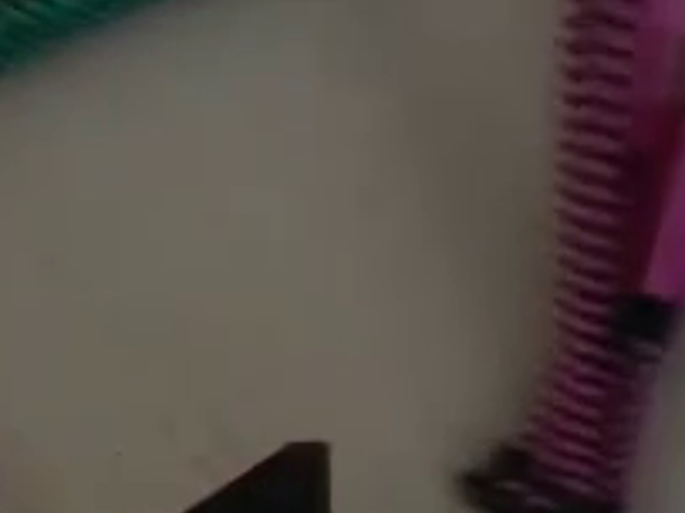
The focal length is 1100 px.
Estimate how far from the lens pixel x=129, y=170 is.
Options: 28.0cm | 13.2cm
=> 13.2cm
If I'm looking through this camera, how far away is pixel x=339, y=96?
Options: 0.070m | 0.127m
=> 0.127m
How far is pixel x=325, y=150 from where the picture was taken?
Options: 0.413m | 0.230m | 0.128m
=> 0.128m
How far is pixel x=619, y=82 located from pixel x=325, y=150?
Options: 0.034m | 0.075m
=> 0.034m
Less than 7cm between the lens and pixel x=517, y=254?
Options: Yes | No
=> No
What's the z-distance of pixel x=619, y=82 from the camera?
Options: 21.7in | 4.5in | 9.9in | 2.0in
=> 4.5in
